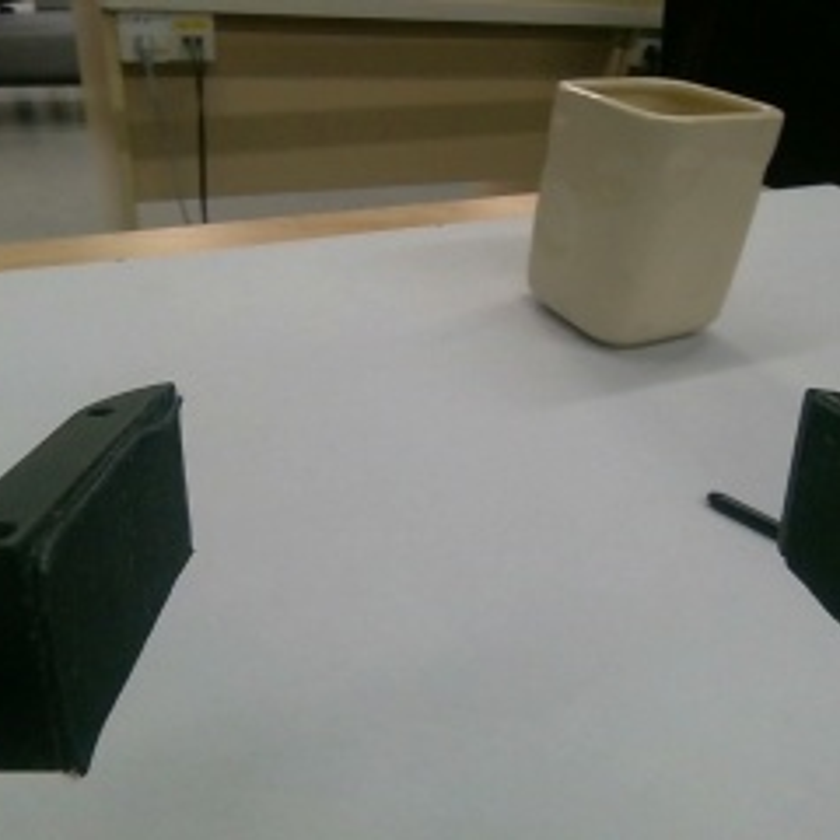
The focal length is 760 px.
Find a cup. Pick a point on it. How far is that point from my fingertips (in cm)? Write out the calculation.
Where the fingertips would meet: at (474, 470), depth ~ 11.4 cm
Cup: at (659, 141), depth ~ 30.6 cm
Forward = object depth - fingertip depth = 30.6 - 11.4 = 19.2 cm
Right of the fingertips ~ 9.1 cm
Down from the fingertips ~ -12.0 cm
Total distance = sqrt(forward**2 + right**2 + down**2) = sqrt(19.2**2 + 9.1**2 + (-12.0)**2) = 24.4 cm
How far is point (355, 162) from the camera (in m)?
1.701
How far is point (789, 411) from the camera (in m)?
0.329
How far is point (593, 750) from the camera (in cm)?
18.4
